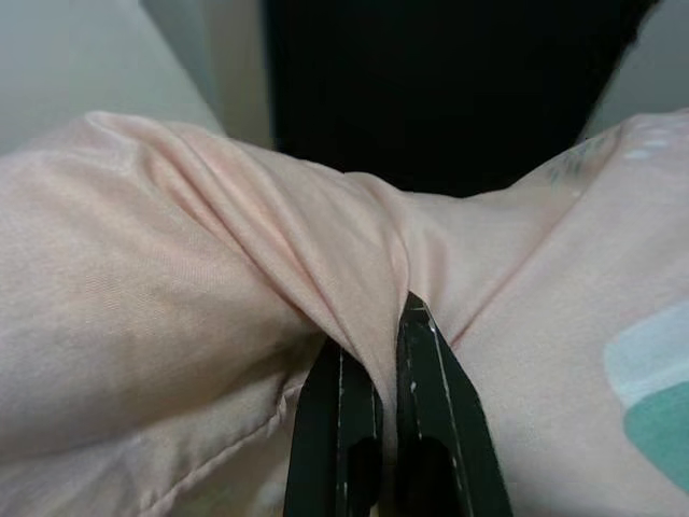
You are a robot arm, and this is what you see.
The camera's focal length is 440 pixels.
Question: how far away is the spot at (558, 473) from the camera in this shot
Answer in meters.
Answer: Around 0.084 meters.

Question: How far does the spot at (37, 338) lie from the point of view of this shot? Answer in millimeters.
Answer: I'd say 66 millimeters.

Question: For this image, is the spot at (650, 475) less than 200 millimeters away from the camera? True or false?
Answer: True

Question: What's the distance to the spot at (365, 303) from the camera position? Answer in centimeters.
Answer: About 8.1 centimeters from the camera.

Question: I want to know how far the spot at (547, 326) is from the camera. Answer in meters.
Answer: Maybe 0.099 meters.

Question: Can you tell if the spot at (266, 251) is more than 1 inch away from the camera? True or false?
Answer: True

